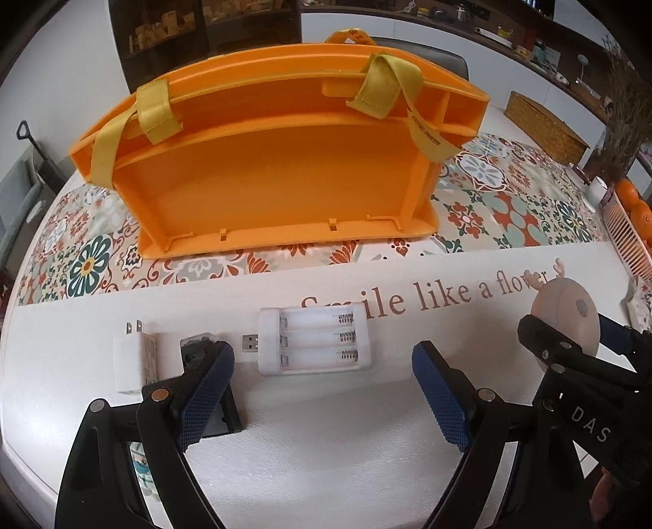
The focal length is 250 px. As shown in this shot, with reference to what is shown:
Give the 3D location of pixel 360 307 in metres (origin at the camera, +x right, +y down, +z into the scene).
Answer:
(0.026, 0.021, 0.171)

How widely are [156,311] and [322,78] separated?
21.5 cm

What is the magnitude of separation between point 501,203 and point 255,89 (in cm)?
31.3

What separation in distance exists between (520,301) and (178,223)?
32.6 centimetres

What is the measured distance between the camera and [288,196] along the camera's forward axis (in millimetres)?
180

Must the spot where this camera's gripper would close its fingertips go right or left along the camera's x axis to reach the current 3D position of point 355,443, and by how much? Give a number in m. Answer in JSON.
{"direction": "right", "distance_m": 0.021}

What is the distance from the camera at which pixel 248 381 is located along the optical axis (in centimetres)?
16.0

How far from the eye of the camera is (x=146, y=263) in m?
0.211

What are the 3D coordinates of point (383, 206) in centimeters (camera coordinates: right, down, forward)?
(5.0, -5.8, 19.8)

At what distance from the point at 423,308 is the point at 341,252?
0.083m

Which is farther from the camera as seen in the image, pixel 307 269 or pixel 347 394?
pixel 307 269

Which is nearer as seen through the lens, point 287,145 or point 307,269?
point 287,145

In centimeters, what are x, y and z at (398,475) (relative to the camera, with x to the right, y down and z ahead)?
(5.1, 13.4, 12.4)

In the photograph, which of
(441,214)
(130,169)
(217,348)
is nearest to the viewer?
(217,348)

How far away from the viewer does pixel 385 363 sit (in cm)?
16.7

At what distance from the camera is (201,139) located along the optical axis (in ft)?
0.372

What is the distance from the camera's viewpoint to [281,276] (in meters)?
0.203

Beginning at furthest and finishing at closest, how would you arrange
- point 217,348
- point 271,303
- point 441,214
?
point 441,214 → point 271,303 → point 217,348

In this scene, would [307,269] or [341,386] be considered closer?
[341,386]

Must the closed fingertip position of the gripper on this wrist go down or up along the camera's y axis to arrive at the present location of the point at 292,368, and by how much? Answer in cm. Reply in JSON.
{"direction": "down", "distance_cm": 2.7}

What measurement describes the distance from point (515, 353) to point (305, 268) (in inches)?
7.89

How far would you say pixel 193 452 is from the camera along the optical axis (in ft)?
0.424

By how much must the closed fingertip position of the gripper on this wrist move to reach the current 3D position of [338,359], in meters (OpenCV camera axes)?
(0.010, 0.020, 0.031)

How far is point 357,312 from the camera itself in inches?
6.68

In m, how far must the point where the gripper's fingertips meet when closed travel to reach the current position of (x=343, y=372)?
0.048

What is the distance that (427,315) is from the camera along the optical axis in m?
0.185

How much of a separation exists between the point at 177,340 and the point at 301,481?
14.2cm
